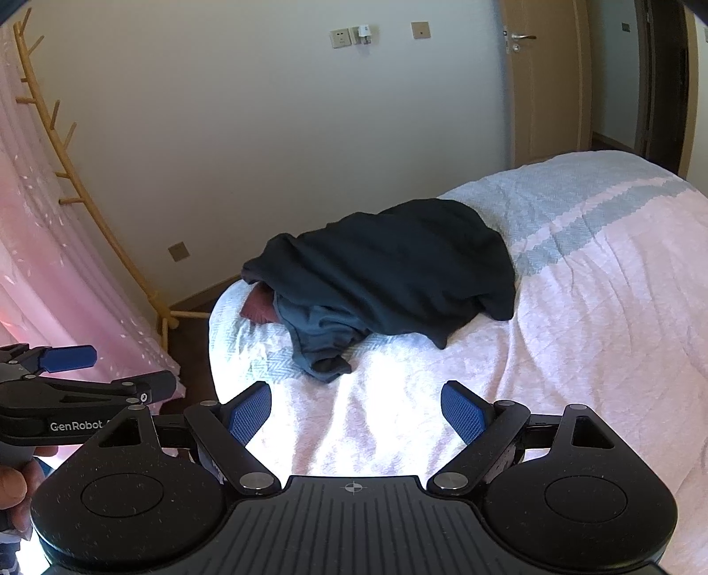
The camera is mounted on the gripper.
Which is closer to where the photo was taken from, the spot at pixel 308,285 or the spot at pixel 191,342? The spot at pixel 308,285.
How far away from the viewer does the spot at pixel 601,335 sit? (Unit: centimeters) Approx. 44.3 centimetres.
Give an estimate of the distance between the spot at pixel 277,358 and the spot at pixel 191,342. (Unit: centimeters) Approx. 108.1 centimetres.
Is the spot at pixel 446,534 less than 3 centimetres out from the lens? No.
